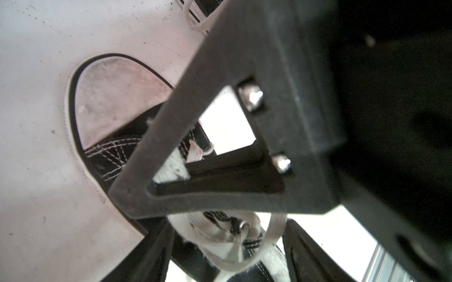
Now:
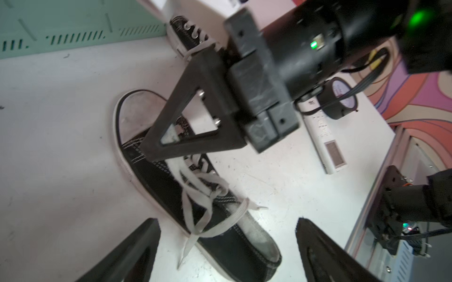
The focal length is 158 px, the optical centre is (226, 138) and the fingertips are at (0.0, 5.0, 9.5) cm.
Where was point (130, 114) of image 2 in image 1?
[93, 99]
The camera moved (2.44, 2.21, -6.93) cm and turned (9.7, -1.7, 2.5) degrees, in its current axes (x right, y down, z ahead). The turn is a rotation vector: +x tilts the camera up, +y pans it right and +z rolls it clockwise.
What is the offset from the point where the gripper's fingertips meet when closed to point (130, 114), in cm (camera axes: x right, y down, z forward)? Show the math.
Same point in image 1: (93, 99)
Lens distortion: small
Without the rotation = (93, 99) rotated by (-9.7, 1.7, -2.5) degrees = (103, 132)
Parallax in x = 103 - 130 = -27 px
Pixels from centre = 103 - 226 = -123 px
Depth = (focal length × move right - pixels from centre × move ahead) / parallax = (158 × 2.44 - (-123) × (-6.93)) / (-27) = (385.52 - 852.39) / (-27) = -466.87 / (-27) = 17.3 cm
Right of the camera ≈ -10.6 cm
Down from the camera ≈ -2.4 cm
Offset = (right, down, depth) - fingertips = (-10.6, -2.4, 17.3) - (0.0, 5.0, 9.5) = (-10.6, -7.4, 7.8) cm
Between the fingers? no
